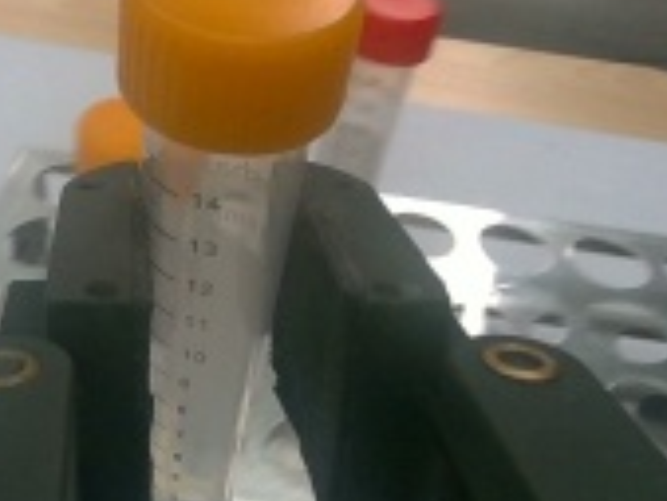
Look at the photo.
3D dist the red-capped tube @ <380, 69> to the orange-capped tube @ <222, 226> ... 12.1 centimeters.
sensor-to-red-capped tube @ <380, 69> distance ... 19.1 centimeters.
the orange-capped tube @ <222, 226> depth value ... 7.7 centimeters.
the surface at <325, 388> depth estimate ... 8.5 centimeters.
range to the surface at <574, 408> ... 7.4 centimeters.
